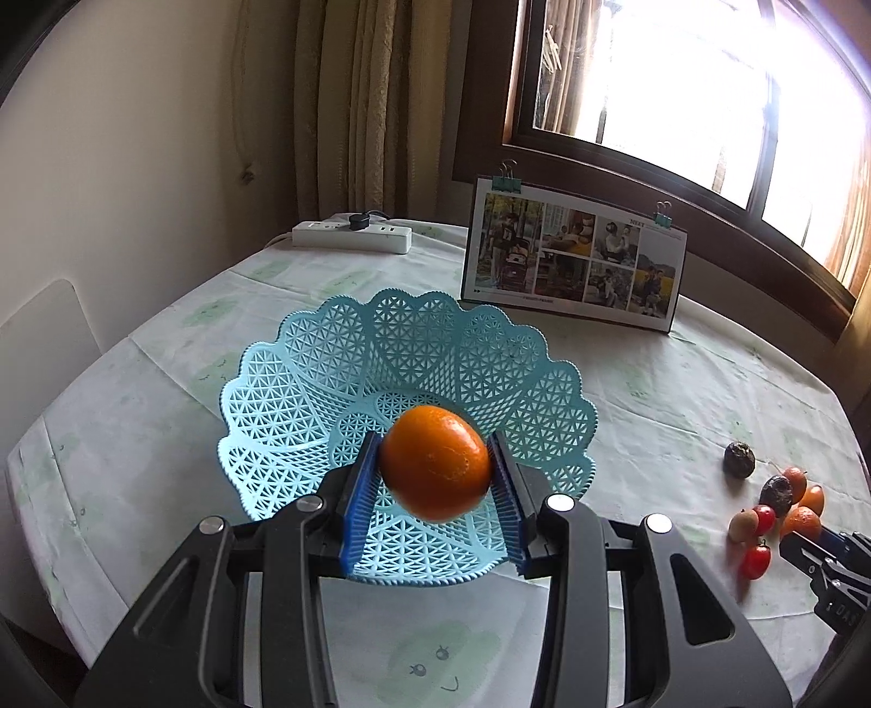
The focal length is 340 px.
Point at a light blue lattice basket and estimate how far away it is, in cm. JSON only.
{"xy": [340, 372], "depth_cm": 24.7}
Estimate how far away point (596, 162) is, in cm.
67.6
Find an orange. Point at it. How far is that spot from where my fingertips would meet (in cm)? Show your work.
Where the fingertips would meet: pixel (431, 444), depth ≈ 13.1 cm
Orange: pixel (434, 461), depth ≈ 10.0 cm
Ahead = object depth - fingertip depth = 10.0 - 13.1 = -3.1 cm
Right of the fingertips ≈ 0.1 cm
Down from the fingertips ≈ -0.3 cm
Straight-line distance = √(ahead² + right² + down²) = √((-3.1)² + 0.1² + (-0.3)²) = 3.1 cm
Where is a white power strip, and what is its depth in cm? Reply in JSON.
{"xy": [319, 235], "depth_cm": 46.5}
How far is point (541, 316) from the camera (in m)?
0.371
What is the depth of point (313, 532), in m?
0.070
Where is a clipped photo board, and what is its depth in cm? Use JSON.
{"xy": [543, 249], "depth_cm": 35.1}
